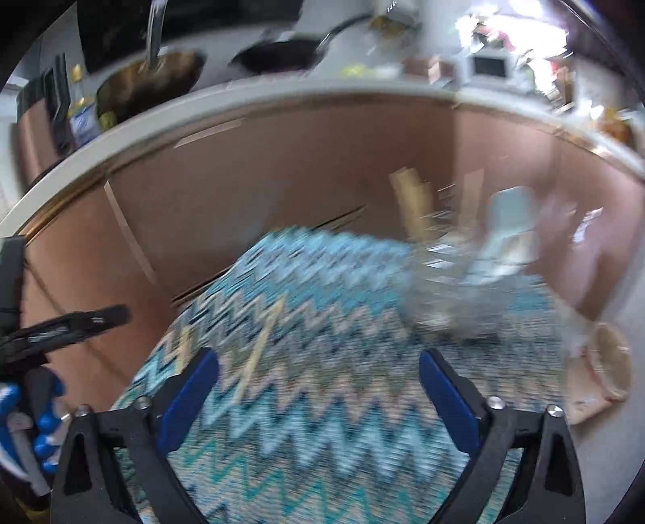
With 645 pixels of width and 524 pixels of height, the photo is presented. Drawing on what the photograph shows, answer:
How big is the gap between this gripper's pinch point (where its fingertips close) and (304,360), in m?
0.18

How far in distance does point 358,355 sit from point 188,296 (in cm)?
41.1

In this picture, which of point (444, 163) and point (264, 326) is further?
point (444, 163)

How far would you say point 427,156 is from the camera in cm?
75.5

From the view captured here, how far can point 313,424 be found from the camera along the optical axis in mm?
235

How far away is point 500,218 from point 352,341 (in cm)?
23.6

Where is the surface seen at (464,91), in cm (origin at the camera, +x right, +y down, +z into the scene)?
(58.2, -75.6, 64.1)

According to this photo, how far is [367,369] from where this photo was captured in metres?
0.28

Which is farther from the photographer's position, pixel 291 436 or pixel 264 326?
pixel 264 326

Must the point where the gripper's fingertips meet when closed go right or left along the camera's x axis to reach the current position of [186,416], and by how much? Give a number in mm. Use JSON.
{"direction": "left", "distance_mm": 50}

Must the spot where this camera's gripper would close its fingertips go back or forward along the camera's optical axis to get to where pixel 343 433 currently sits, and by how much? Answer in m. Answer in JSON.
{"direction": "forward", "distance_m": 0.093}

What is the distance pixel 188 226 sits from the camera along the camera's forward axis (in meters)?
0.44

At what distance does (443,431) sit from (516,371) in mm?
129

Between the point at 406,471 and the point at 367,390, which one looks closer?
the point at 406,471

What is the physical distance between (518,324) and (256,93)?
0.60 meters

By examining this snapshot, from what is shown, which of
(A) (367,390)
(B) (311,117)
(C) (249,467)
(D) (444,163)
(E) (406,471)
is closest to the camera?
(E) (406,471)

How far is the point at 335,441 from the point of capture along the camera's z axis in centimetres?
21.7

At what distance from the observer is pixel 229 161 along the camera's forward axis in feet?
1.38

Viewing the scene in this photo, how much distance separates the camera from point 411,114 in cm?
61.5

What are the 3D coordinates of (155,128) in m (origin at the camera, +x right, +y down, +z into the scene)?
(-0.281, -0.260, 0.295)

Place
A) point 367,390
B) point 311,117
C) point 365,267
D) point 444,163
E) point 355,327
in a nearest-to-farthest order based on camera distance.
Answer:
point 367,390
point 355,327
point 365,267
point 311,117
point 444,163

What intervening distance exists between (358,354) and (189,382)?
0.24 metres

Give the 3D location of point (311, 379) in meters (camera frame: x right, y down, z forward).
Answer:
(-0.009, 0.117, 0.279)

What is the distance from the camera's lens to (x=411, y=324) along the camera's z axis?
0.32 metres

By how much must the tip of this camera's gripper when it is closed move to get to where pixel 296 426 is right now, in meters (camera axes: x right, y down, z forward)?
(-0.026, 0.121, 0.105)

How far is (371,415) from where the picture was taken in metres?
0.23

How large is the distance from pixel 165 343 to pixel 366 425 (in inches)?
12.56
